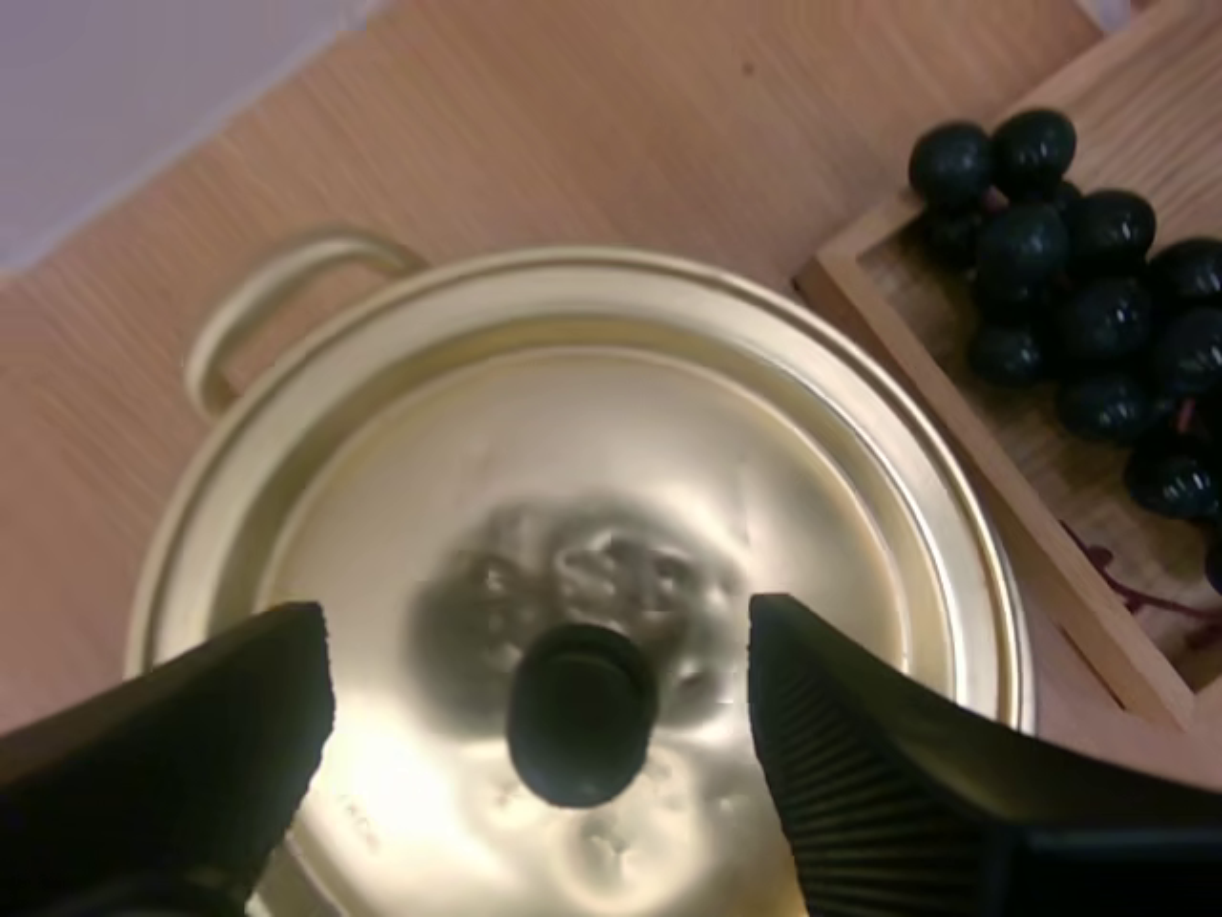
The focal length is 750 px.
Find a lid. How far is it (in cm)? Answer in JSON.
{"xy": [631, 440], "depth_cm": 14.8}
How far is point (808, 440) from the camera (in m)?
0.15
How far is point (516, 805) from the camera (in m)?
0.14
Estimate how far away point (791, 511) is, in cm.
14.9
